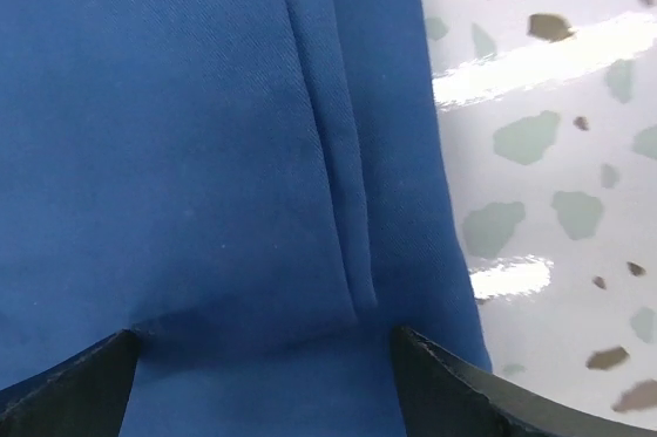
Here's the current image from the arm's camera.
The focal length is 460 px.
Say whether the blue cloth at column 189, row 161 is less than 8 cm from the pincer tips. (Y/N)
Y
